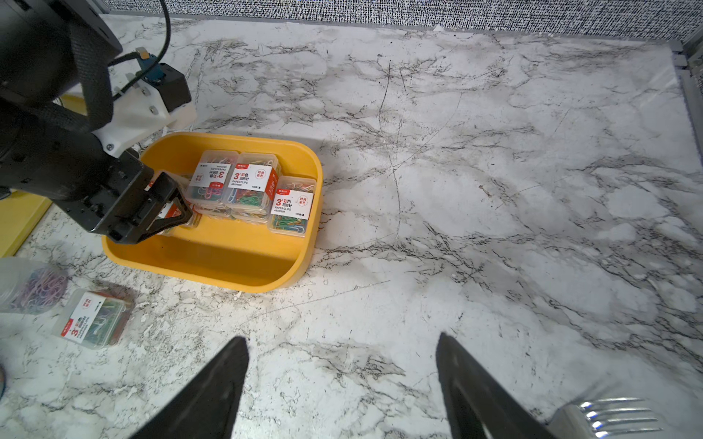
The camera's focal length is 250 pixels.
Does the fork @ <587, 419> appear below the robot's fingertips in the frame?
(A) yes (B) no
A
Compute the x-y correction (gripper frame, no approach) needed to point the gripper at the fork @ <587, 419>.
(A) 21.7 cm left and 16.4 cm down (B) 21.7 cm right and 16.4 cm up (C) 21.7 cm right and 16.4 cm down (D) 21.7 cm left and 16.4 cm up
C
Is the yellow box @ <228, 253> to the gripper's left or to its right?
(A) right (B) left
B
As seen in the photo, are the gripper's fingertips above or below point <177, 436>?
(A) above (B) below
A
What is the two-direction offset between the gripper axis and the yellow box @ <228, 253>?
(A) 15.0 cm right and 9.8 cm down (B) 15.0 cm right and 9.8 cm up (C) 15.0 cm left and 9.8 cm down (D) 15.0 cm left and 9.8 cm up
C
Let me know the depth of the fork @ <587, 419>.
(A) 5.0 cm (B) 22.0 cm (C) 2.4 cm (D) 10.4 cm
B
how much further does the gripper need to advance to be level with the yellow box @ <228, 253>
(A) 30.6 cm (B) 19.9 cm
B
